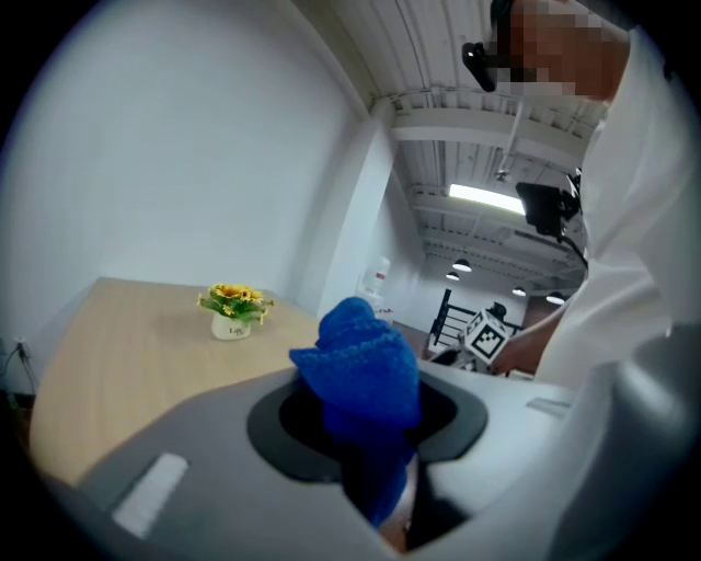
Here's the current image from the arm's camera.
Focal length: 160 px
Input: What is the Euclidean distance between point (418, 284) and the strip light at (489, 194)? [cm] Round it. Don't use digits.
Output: Three hundred thirty-five centimetres
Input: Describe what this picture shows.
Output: A fisheye view from a gripper holding a blue cloth, with a small pot of yellow flowers on a wooden table and a person in a white top standing at the right.
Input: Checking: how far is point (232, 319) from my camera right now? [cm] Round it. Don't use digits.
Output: Forty-three centimetres
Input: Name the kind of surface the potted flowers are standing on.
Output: A light wooden tabletop
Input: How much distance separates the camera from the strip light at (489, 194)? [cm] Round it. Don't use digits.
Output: One hundred fifty-nine centimetres
